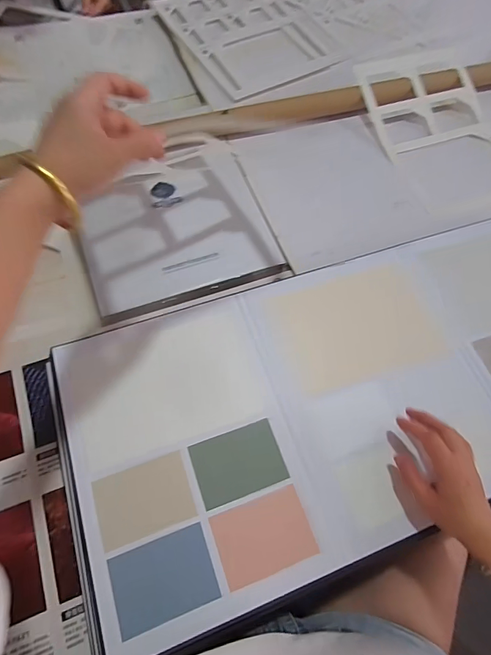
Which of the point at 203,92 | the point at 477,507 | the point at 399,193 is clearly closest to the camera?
the point at 477,507

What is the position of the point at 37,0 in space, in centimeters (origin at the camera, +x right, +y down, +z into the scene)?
(-50.3, -79.0, 93.6)

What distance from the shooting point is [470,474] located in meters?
0.41

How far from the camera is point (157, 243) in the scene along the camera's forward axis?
630mm

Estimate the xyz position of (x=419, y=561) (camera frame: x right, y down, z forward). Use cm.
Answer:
(23.5, 31.7, 48.6)

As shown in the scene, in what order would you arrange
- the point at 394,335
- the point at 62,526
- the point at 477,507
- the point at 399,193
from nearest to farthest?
1. the point at 477,507
2. the point at 62,526
3. the point at 394,335
4. the point at 399,193

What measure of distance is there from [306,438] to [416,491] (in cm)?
14.1

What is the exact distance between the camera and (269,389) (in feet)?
1.67

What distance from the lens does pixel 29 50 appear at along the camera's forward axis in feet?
2.69

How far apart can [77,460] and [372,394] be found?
0.39 m

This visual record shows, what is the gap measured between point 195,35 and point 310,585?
42.09 inches

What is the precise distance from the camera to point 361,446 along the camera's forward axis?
0.48 m

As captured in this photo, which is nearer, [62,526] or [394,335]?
[62,526]

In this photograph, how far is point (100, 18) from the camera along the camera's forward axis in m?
0.92

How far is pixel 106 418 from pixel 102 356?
0.281 feet

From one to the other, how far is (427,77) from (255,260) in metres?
0.56

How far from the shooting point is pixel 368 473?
1.528 ft

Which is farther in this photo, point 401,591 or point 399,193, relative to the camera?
point 399,193

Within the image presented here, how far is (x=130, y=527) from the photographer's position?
428 millimetres

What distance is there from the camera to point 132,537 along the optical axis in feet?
1.39

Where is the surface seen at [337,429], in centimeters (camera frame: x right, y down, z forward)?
(12.4, 13.8, 49.1)

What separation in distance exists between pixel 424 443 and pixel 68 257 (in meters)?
0.60

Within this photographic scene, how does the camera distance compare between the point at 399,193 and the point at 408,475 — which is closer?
the point at 408,475
